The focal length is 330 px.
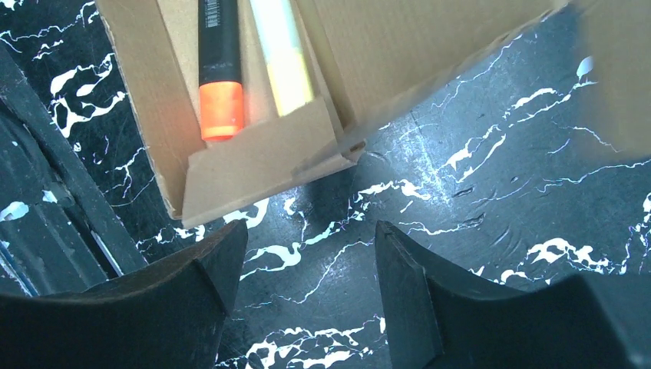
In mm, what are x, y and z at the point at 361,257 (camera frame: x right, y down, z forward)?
(26, 50, 241)

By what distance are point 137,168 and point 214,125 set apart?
0.087 metres

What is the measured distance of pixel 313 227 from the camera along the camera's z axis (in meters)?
0.240

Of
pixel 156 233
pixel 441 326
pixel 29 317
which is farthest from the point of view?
pixel 156 233

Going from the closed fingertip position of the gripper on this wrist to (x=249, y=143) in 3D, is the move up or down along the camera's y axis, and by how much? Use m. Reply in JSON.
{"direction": "up", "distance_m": 0.042}

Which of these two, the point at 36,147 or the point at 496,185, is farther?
the point at 36,147

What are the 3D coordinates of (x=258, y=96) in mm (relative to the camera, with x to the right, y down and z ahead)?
(-42, -57, 207)

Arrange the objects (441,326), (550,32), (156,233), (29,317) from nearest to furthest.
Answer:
(29,317) → (441,326) → (550,32) → (156,233)

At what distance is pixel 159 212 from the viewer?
24.9cm

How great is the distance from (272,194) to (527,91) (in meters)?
0.179

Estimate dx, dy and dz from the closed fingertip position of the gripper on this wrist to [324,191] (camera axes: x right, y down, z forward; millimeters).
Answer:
(7, -15, 87)

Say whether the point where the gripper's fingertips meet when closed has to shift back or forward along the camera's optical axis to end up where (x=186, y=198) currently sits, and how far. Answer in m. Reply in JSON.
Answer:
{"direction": "forward", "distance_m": 0.022}

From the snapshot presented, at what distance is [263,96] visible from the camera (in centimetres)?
20.7

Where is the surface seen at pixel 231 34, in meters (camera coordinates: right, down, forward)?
(-0.058, -0.094, 0.202)

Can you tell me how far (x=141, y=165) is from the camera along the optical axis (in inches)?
9.61

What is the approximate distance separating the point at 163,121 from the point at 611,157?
28.1cm

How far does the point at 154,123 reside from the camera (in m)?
0.181

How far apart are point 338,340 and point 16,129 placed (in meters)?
0.295

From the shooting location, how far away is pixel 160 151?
17.7 cm

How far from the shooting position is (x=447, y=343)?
0.065m

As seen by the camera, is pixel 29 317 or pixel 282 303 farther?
pixel 282 303

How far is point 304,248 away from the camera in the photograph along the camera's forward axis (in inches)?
9.57

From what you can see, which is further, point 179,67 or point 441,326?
point 179,67

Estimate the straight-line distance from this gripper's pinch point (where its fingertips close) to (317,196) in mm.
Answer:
88

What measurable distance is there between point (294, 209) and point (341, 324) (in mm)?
94

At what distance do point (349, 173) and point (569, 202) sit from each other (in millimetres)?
150

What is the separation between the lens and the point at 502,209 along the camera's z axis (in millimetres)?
228
